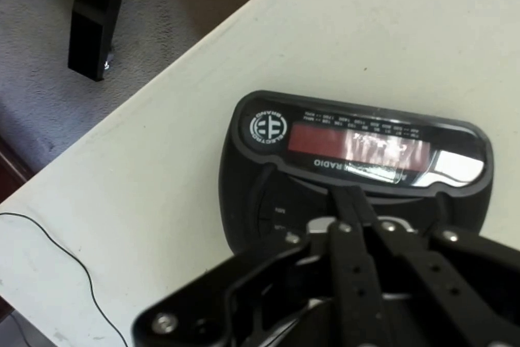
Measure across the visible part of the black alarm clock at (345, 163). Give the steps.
Real span ~ 13.6 cm
Endpoints: (219, 174), (491, 151)
Span in pixels = sqrt((491 - 219)**2 + (174 - 151)**2) = 273 px
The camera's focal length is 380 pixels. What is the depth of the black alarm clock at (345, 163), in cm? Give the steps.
Depth = focal length * real span / span in pixels = 380 * 13.6 / 273 = 18.9 cm
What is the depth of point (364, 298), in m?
0.086
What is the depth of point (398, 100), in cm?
20.4
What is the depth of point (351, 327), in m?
0.075
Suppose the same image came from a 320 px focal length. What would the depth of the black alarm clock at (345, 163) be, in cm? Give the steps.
Depth = focal length * real span / span in pixels = 320 * 13.6 / 273 = 15.9 cm
